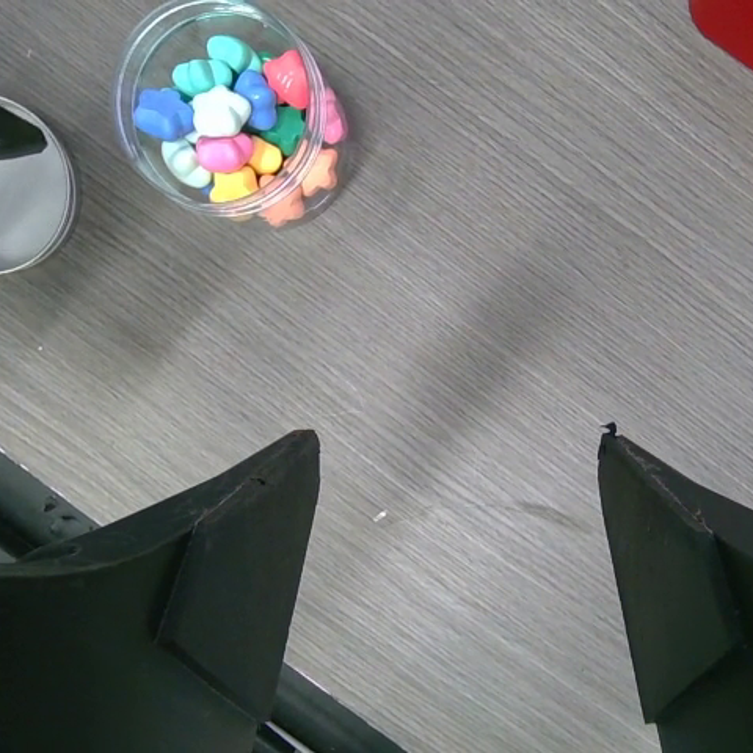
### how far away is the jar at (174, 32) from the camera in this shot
24.8 cm

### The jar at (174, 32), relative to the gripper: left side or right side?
Left

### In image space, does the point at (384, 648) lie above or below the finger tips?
Below

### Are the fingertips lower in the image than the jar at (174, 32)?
Yes

